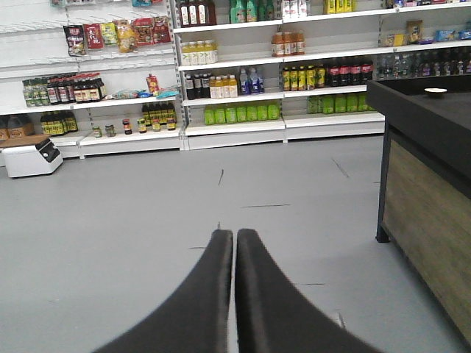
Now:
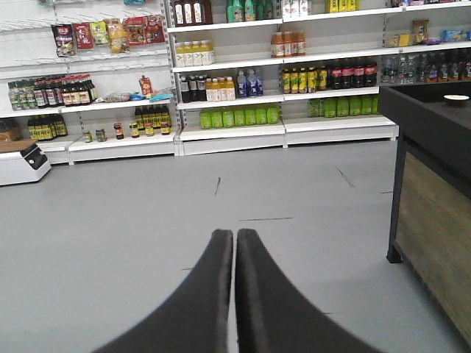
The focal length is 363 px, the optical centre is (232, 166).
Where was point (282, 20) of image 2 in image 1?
[282, 21]
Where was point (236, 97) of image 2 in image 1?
[238, 94]
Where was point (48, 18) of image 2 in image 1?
[60, 19]
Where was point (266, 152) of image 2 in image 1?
[267, 146]
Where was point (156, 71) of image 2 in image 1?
[162, 70]
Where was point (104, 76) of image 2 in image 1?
[113, 75]
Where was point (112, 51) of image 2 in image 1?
[120, 51]
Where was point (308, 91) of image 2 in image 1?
[307, 88]
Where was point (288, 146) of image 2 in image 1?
[288, 141]
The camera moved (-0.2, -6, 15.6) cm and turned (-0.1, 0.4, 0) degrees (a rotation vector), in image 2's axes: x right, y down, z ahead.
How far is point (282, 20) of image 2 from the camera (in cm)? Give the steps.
In image 1: (282, 21)
Lens distortion: small
Corrected for the turn = (282, 21) rotated by (0.1, -0.4, 0) degrees = (279, 20)
Disparity in x = 279 - 282 = -3 px, too small to triangulate
Depth by eye: about 282.7 cm
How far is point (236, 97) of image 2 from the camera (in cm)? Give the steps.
In image 1: (238, 94)
Lens distortion: small
Corrected for the turn = (238, 94) rotated by (0.1, -0.4, 0) degrees = (235, 93)
Disparity in y = 93 - 97 = -4 px, too small to triangulate
Depth by eye: about 309.8 cm
